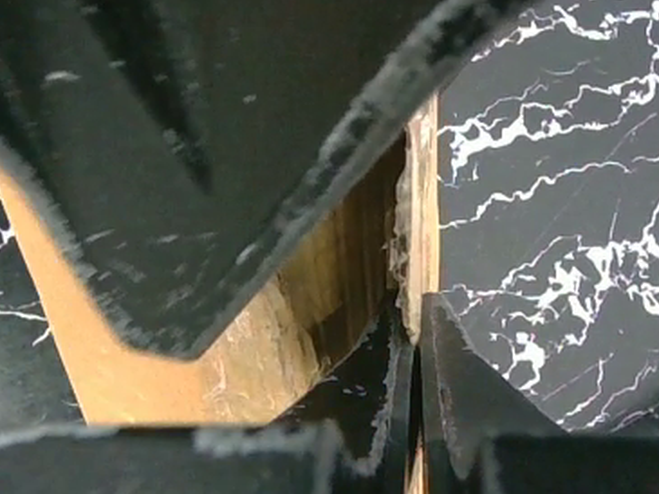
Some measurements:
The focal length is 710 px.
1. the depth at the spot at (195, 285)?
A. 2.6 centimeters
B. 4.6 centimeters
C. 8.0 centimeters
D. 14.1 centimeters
C. 8.0 centimeters
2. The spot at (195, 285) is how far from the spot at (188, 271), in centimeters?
0.2 centimeters.
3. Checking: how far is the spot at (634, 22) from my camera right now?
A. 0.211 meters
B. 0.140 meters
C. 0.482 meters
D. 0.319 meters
C. 0.482 meters
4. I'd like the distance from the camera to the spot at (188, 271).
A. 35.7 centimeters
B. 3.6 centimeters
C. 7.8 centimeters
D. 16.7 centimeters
C. 7.8 centimeters
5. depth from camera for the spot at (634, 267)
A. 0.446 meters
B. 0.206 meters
A. 0.446 meters
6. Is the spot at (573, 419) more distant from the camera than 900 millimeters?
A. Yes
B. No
B. No
